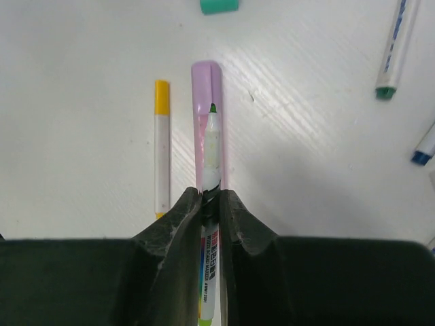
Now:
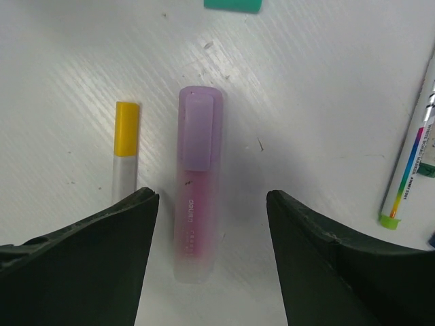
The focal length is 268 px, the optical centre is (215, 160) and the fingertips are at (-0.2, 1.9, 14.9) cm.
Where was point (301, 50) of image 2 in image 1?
[270, 26]
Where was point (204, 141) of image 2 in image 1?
[206, 94]
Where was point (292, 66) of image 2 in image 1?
[266, 38]
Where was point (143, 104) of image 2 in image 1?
[171, 83]
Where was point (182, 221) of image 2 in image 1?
[198, 153]
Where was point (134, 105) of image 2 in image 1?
[165, 82]
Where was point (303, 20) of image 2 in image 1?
[268, 9]
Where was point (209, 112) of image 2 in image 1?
[207, 74]
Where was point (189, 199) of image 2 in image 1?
[201, 136]
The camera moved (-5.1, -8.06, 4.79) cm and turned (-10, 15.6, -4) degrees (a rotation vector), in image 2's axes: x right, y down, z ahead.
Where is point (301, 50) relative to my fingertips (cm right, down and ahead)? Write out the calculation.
In image 1: (270, 26)
Lens distortion: small
Corrected for the turn = (270, 26) rotated by (10, -15.6, 4) degrees = (210, -32)
Parallax in x = 210 - 301 = -91 px
Pixels from centre = 210 - 215 = -5 px
Depth = (focal length × move right - pixels from centre × move ahead) / parallax = (268 × (-5.1) - (-5) × 4.79) / (-91) = (-1366.8 - (-23.95)) / (-91) = -1342.85 / (-91) = 14.8 cm
Right of the camera = (x - centre x) × depth / focal length = (301 - 215) × 14.8 / 268 = 4.7 cm
Down from the camera = (y - centre y) × depth / focal length = (50 - 160) × 14.8 / 268 = -6.1 cm
From the fingertips = (right, down, depth) - fingertips = (4.7, -6.1, 14.8) - (-0.2, 1.9, 14.9) = (4.9, -8.0, -0.1) cm
Between the fingers? no
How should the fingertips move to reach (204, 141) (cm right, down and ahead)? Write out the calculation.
In image 1: (206, 94)
Lens distortion: small
Corrected for the turn = (206, 94) rotated by (10, -15.6, 4) degrees = (134, 34)
Parallax in y = 34 - 141 = -107 px
Pixels from centre = 34 - 160 = -126 px
Depth = (focal length × move down - pixels from centre × move ahead) / parallax = (268 × (-8.06) - (-126) × 4.79) / (-107) = (-2160.08 - (-603.54)) / (-107) = -1556.54 / (-107) = 14.5 cm
Right of the camera = (x - centre x) × depth / focal length = (204 - 215) × 14.5 / 268 = -0.6 cm
Down from the camera = (y - centre y) × depth / focal length = (141 - 160) × 14.5 / 268 = -1.0 cm
From the fingertips = (right, down, depth) - fingertips = (-0.6, -1.0, 14.5) - (-0.2, 1.9, 14.9) = (-0.4, -2.9, -0.4) cm
Between the fingers? no
